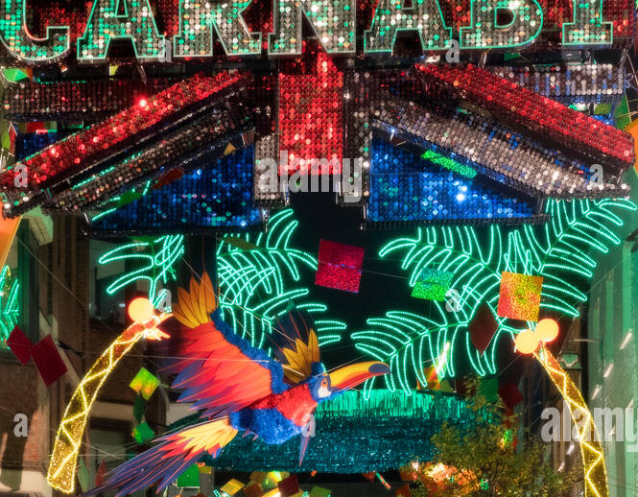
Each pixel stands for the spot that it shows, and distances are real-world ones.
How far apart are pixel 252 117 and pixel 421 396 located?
16.6 m

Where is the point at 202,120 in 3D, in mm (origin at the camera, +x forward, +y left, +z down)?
(17075, 1033, -1140)

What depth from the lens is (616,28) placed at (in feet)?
54.0

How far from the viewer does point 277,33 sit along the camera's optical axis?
638 inches

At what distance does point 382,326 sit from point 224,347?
2.04 m

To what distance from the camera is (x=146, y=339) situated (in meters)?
25.1

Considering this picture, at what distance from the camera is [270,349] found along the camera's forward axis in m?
25.9

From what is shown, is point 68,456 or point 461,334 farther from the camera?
point 461,334

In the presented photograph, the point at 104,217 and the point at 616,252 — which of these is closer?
the point at 104,217

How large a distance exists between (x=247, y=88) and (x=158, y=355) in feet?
27.2

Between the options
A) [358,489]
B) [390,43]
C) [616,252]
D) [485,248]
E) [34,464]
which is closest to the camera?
[390,43]

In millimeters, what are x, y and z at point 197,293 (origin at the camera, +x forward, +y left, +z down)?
(24409, 1548, 567)

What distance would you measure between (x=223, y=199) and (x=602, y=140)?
3.65 m

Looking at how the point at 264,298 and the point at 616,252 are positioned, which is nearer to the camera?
the point at 264,298

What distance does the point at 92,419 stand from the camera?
38.4 m

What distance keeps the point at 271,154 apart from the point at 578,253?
5209 millimetres

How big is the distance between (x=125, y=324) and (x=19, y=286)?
9.60 m

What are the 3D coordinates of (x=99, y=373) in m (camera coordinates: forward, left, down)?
(23.79, 2.72, 1.55)

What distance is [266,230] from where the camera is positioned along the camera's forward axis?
21.1m

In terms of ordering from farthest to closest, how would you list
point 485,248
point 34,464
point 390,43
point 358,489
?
point 358,489 > point 34,464 > point 485,248 > point 390,43

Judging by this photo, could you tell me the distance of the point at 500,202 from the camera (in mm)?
17676

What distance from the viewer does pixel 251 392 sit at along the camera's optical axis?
24462 millimetres

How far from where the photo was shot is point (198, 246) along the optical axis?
3805cm
